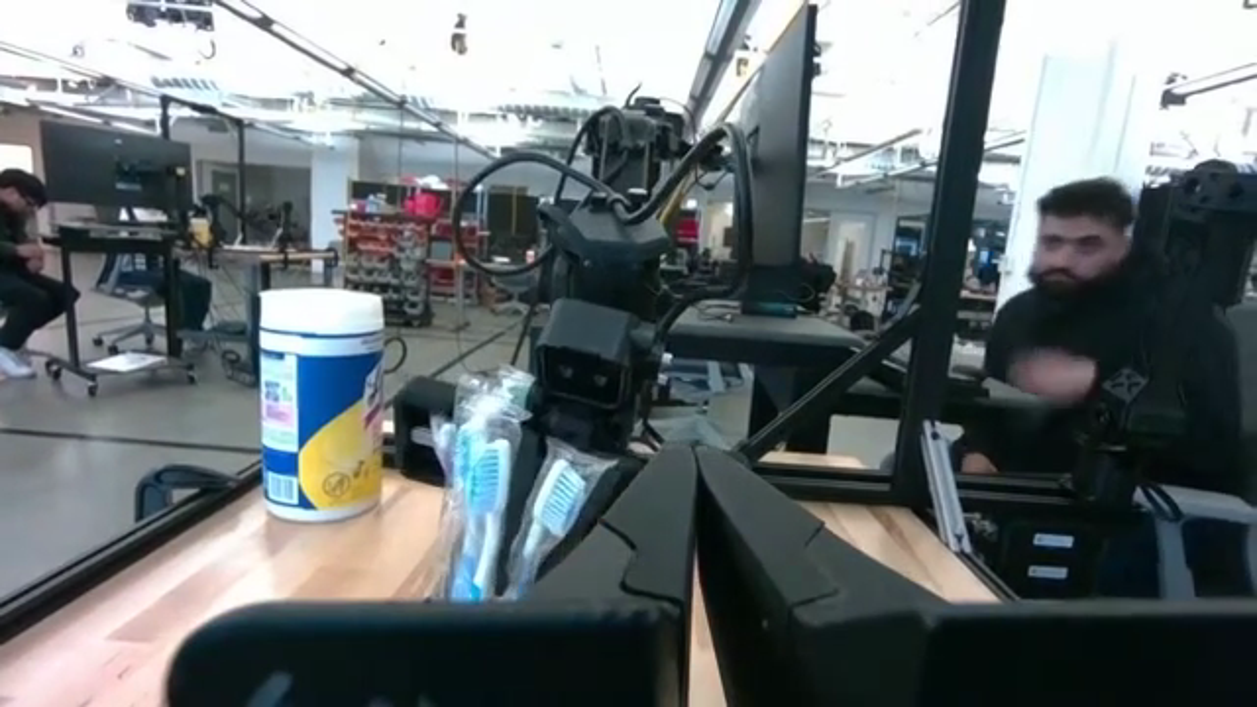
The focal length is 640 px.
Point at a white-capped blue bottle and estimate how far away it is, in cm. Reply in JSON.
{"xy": [321, 340], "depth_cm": 56.8}
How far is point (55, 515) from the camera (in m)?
2.177
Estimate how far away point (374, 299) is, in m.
0.623
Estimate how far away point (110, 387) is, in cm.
353.5
